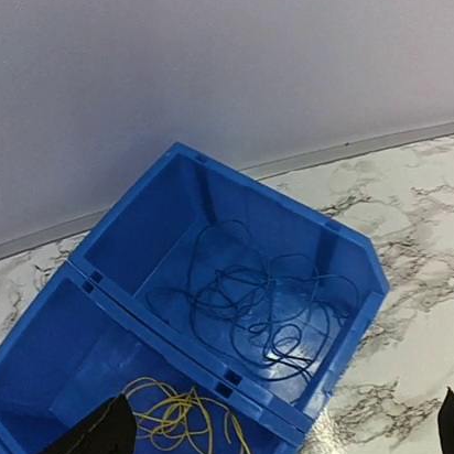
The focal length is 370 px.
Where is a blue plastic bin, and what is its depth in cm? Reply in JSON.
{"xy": [200, 222], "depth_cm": 41.8}
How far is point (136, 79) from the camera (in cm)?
31.5
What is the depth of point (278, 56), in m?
0.350
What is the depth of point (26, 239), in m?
0.413
